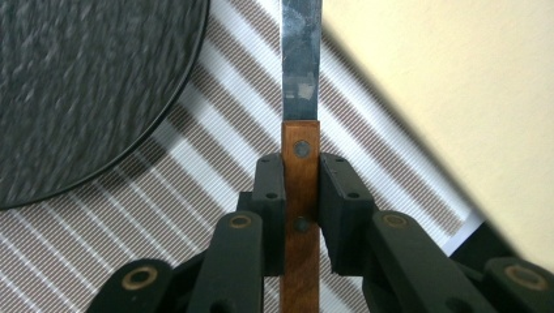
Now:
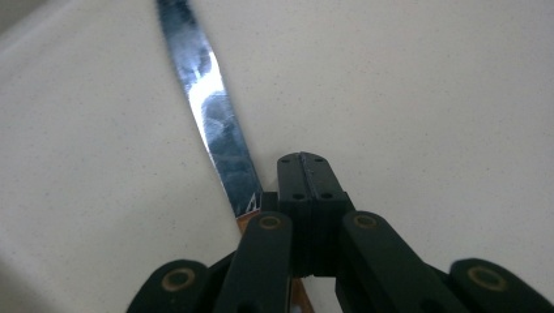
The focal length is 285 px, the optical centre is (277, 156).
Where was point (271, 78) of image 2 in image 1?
out of view
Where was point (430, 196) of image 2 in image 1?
out of view
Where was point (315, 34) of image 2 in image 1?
out of view
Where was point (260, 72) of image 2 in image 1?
out of view
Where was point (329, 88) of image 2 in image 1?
out of view
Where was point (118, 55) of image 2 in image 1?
out of view
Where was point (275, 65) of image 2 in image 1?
out of view
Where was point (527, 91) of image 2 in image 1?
out of view
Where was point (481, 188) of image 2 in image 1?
out of view
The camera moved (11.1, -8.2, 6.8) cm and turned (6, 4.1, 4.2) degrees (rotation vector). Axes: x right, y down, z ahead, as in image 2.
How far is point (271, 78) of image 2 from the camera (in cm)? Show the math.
In image 1: out of view, so can't triangulate
Estimated depth ≈ 12.1 cm
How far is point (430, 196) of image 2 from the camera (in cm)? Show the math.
In image 1: out of view, so can't triangulate
Estimated depth ≈ 12.6 cm
